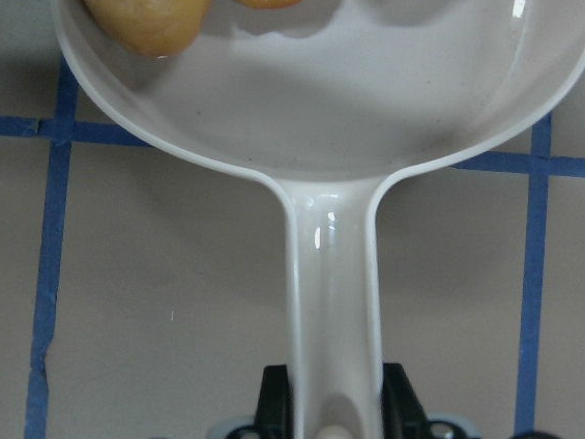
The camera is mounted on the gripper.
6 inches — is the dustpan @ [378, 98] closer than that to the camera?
no

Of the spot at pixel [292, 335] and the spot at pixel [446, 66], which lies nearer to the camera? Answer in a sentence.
Of the spot at pixel [292, 335] and the spot at pixel [446, 66], the lower depth value goes to the spot at pixel [292, 335].

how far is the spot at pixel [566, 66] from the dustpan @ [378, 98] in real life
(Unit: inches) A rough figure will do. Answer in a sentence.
The straight-line distance between the dustpan @ [378, 98] and the spot at pixel [566, 66] is 3 inches.

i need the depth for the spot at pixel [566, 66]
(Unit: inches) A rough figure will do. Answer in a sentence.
Along the camera's viewing axis, the spot at pixel [566, 66] is 8 inches out.

